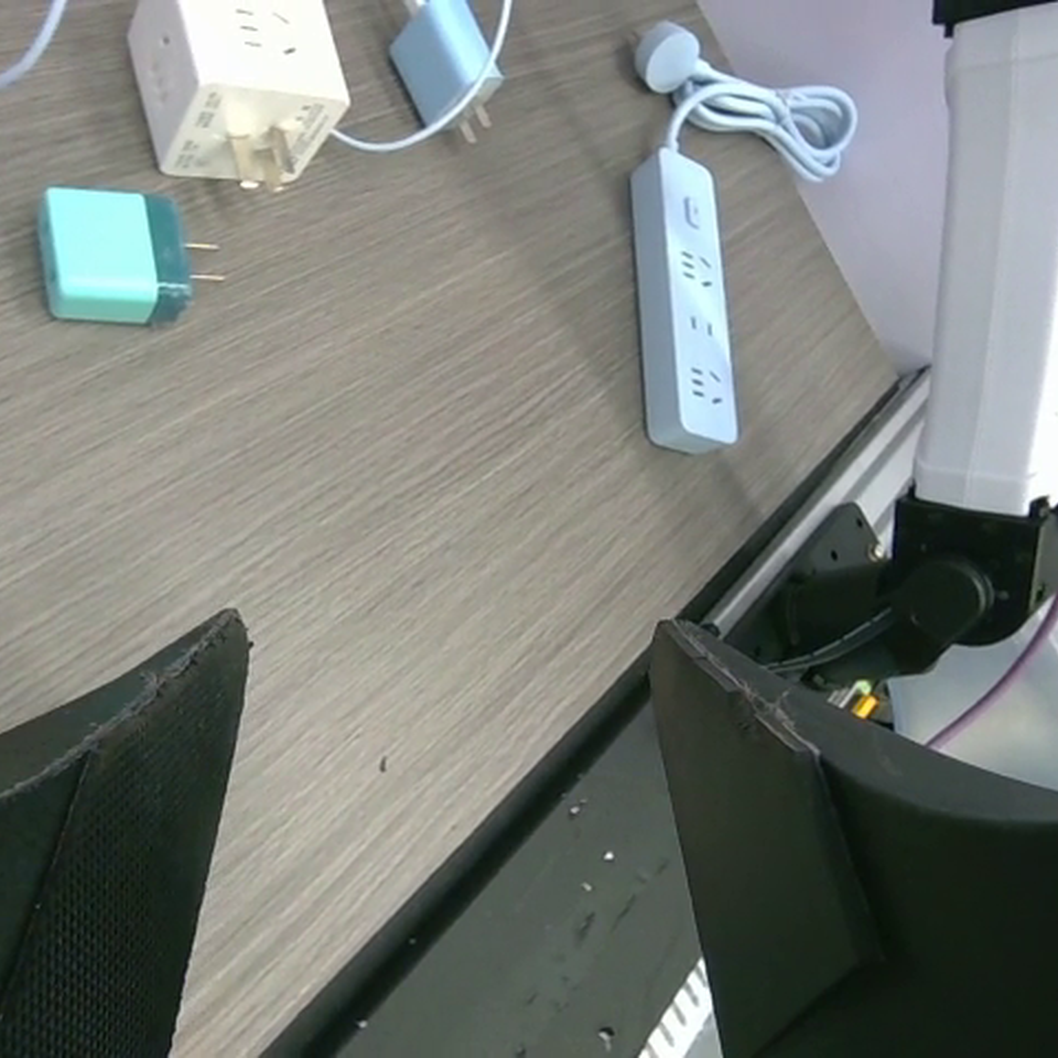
**Question:** Which side, left or right, should the arm veer to deliberately nudge the white square adapter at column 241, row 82?
**Answer:** Left.

**Question:** With pixel rows counted downward from the top edge, which has the larger row number, the white square adapter or the blue charger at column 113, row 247?
**Answer:** The blue charger.

